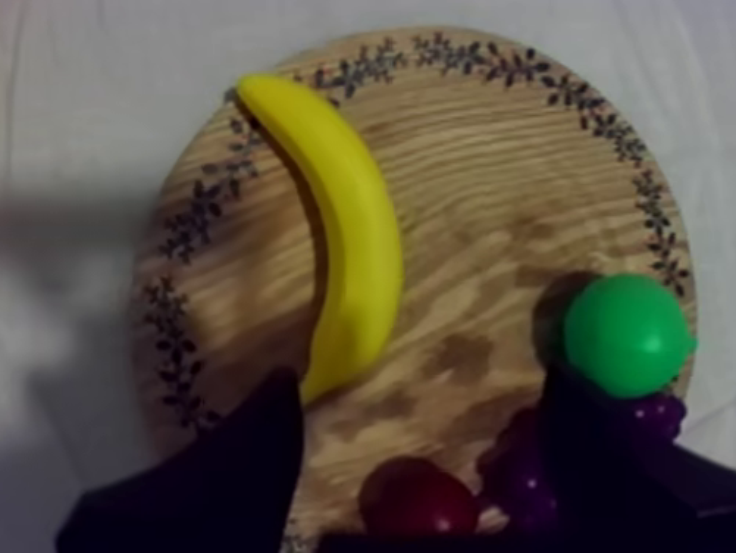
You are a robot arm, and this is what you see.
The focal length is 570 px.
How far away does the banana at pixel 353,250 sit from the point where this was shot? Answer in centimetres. Depth: 24.7 centimetres.
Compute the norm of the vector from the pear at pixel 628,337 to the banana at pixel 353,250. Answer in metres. Approximately 0.140 metres.
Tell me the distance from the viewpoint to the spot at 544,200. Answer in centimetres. That's 31.1 centimetres.
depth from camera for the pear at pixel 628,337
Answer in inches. Roughly 10.2 inches from the viewpoint.
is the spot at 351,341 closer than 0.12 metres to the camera no
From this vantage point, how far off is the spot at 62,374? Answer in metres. Depth: 0.254 metres.
